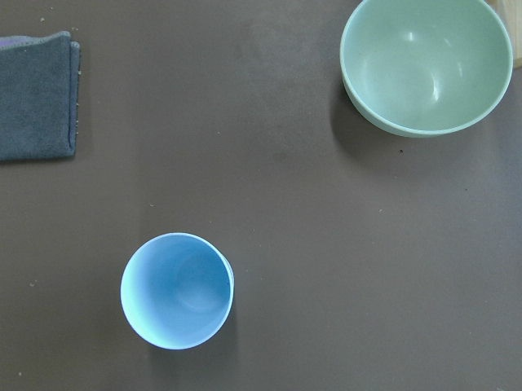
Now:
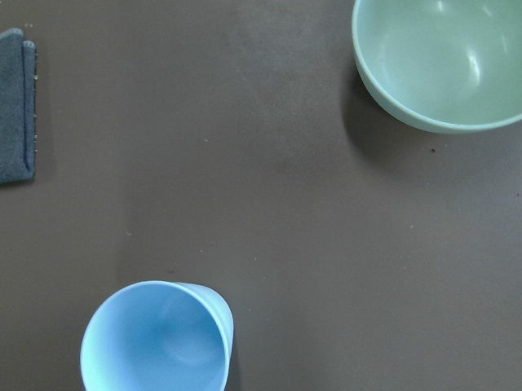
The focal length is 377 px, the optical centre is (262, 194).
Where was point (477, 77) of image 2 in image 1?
[438, 94]
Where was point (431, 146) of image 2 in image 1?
[399, 147]
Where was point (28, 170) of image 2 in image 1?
[71, 149]
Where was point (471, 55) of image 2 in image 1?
[434, 76]
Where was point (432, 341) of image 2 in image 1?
[391, 302]
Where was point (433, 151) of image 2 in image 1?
[401, 151]
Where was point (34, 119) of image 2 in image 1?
[77, 107]
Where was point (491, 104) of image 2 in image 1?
[447, 116]
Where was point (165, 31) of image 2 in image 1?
[189, 41]
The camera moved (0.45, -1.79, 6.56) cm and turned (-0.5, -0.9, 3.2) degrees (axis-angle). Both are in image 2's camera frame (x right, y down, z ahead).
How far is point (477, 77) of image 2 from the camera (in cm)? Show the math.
In image 1: (438, 94)
Lens distortion: small
With the camera's turn undone = (438, 94) rotated by (0.5, 0.9, -3.2) degrees = (440, 80)
Parallax in x = 440 − 477 = -37 px
Pixels from centre = 440 − 262 = 178 px
Depth = (focal length × move right − pixels from centre × move ahead) / parallax = (377 × 0.45 − 178 × 6.56) / (-37) = (169.65 − 1167.68) / (-37) = -998.03 / (-37) = 27.0 cm
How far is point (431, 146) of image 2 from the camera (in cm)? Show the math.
In image 1: (399, 147)
Lens distortion: small
With the camera's turn undone = (399, 147) rotated by (0.5, 0.9, -3.2) degrees = (403, 136)
Parallax in x = 403 − 431 = -28 px
Pixels from centre = 403 − 262 = 141 px
Depth = (focal length × move right − pixels from centre × move ahead) / parallax = (377 × 0.45 − 141 × 6.56) / (-28) = (169.65 − 924.96) / (-28) = -755.31 / (-28) = 27.0 cm
